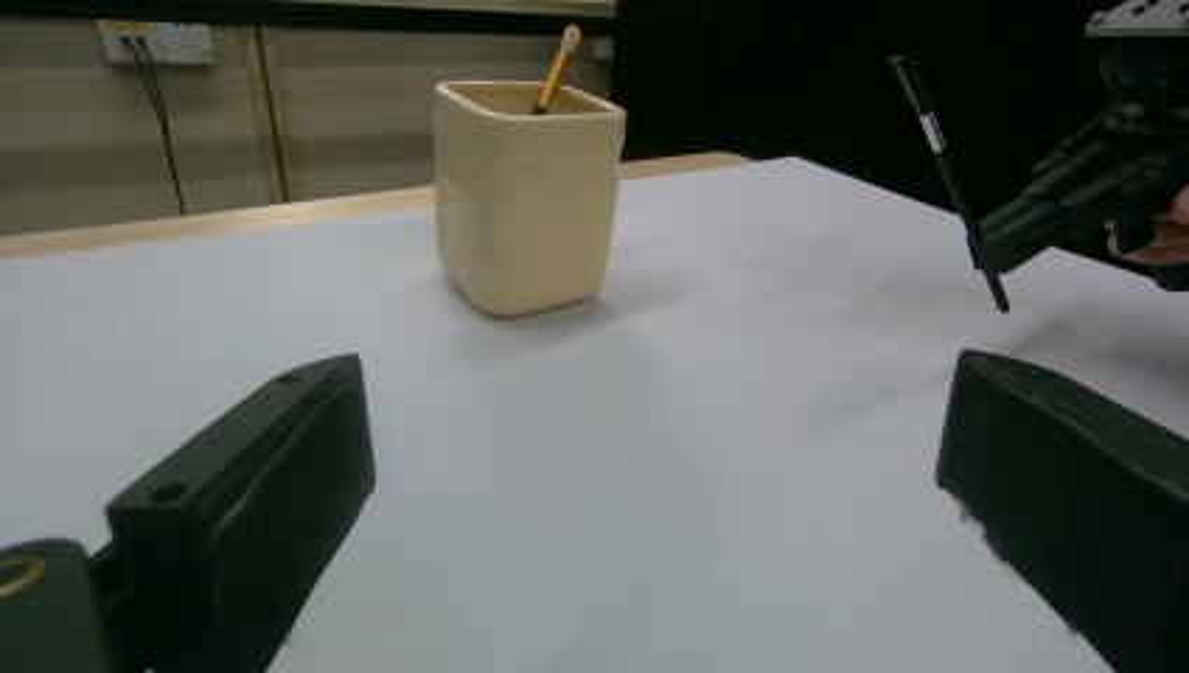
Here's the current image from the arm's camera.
<question>Set the gripper width for the cream square cup at (525,166): how wide is it?</question>
<answer>roughly 97 mm</answer>
